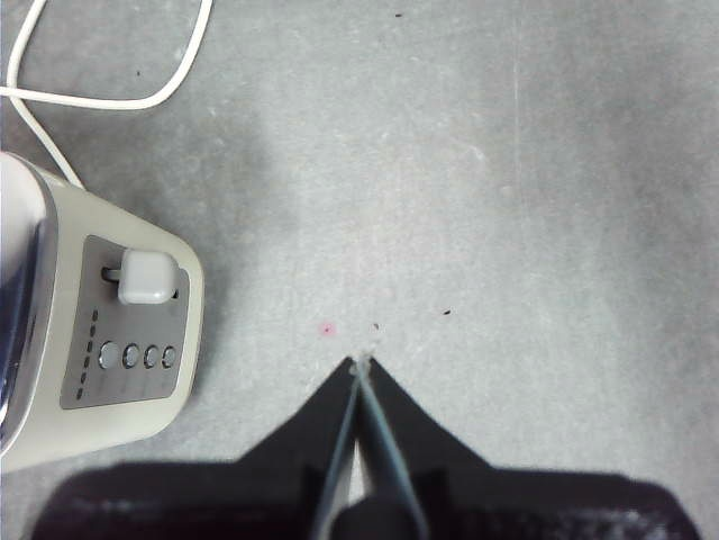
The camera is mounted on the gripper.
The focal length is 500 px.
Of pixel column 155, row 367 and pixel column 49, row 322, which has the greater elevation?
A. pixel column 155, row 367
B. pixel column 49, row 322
B
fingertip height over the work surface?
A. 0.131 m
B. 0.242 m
B
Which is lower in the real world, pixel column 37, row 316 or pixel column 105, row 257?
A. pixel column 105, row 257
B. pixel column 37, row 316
A
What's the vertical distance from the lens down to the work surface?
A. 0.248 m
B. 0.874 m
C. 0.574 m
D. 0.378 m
D
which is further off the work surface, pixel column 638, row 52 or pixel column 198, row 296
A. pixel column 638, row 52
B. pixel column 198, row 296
B
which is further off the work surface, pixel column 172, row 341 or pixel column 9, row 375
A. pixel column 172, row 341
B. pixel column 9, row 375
B
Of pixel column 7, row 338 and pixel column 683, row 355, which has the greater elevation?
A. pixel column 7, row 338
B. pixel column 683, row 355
A
